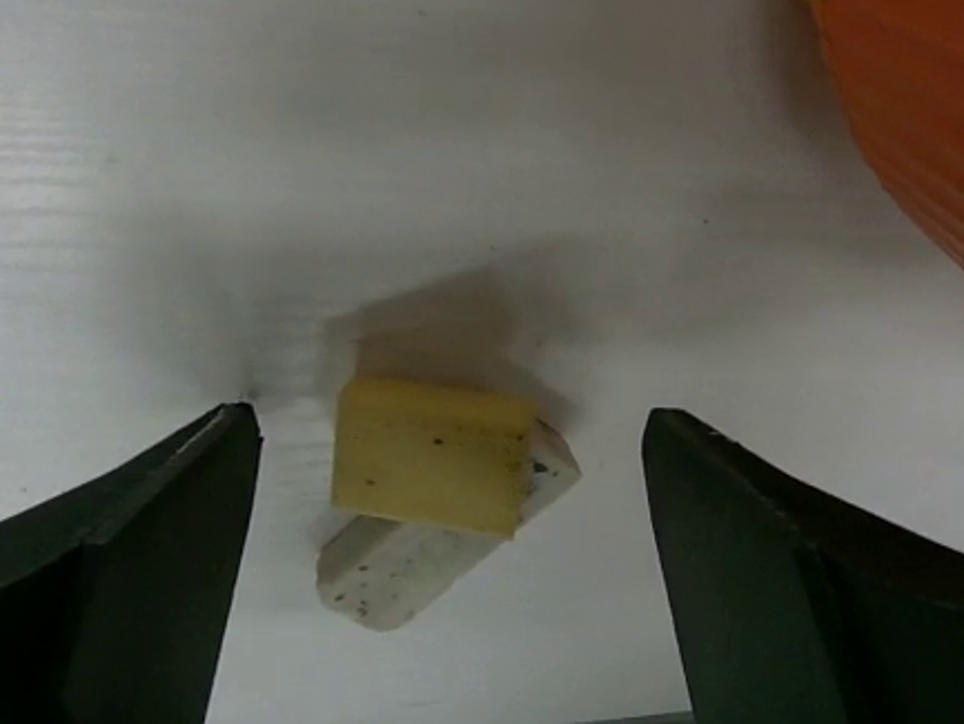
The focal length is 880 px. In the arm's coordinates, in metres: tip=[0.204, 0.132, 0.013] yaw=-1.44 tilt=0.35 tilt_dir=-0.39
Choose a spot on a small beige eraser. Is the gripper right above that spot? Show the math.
Small beige eraser: pixel (426, 453)
Spot straight below the gripper: (446, 426)
Gap right in the picture ≈ -0.004 m
Gap up in the picture ≈ 0.000 m
Picture right, in the arm's axes = (cos(yaw), sin(yaw)) = (cos(-1.44), sin(-1.44)) = (0.130, -0.991)
Picture up, in the arm's axes = (-sin(yaw), cos(yaw)) = (0.991, 0.130)
Move = gap right * picture right + gap up * picture up = -0.004 * (0.130, -0.991) + 0.000 * (0.991, 0.130) = (-0.001, 0.004) m
New position = tip + move = (0.204, 0.132) + (-0.001, 0.004) = (0.203, 0.136) m
Distance to move = sqrt((-0.001)^2 + 0.004^2) = 0.004 m
Lined up (within 0.02 m)? 0.004 < 0.02, so yes
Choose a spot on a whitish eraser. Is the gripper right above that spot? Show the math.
Whitish eraser: pixel (381, 569)
Spot straight below the gripper: (446, 426)
Gap right in the picture ≈ -0.012 m
Gap up in the picture ≈ -0.034 m
Picture right, in the arm's axes = (cos(yaw), sin(yaw)) = (cos(-1.44), sin(-1.44)) = (0.130, -0.991)
Picture up, in the arm's axes = (-sin(yaw), cos(yaw)) = (0.991, 0.130)
Move = gap right * picture right + gap up * picture up = -0.012 * (0.130, -0.991) + (-0.034) * (0.991, 0.130) = (-0.035, 0.007) m
New position = tip + move = (0.204, 0.132) + (-0.035, 0.007) = (0.169, 0.139) m
Distance to move = sqrt((-0.035)^2 + 0.007^2) = 0.036 m
Lined up (within 0.02 m)? 0.036 >= 0.02, so no
